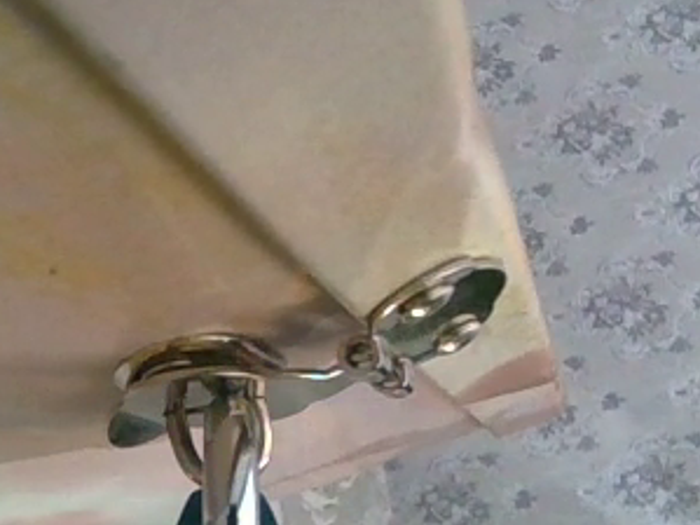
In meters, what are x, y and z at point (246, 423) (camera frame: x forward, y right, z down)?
(0.077, -0.009, 0.014)

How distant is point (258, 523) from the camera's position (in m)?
0.078

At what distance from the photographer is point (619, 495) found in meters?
0.629

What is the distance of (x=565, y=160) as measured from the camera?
0.634m

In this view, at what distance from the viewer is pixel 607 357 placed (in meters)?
0.629

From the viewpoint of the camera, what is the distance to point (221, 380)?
78mm

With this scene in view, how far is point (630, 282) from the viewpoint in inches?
24.67

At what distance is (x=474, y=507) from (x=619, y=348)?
0.144 meters

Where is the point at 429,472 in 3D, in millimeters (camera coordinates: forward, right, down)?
(653, 54, 146)

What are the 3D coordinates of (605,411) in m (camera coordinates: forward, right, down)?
(0.630, 0.164, 0.097)

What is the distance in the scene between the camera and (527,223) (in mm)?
641

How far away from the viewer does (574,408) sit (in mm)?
633

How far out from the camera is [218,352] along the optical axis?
7.7 centimetres

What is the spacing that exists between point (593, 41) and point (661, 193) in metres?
0.108
